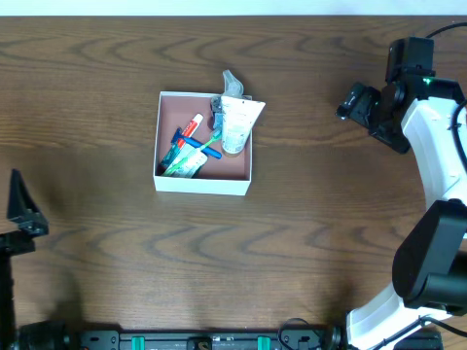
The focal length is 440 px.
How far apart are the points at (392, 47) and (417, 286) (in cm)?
38.8
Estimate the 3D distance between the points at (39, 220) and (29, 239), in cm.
2.8
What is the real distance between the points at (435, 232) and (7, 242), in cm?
45.6
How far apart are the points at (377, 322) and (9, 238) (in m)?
0.489
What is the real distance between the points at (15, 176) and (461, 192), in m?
0.504
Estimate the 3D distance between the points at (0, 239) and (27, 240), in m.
0.047
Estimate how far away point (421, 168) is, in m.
0.545
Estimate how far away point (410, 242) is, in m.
0.497
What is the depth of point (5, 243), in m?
0.506
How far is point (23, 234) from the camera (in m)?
0.546
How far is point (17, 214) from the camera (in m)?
0.507
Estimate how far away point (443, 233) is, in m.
0.447
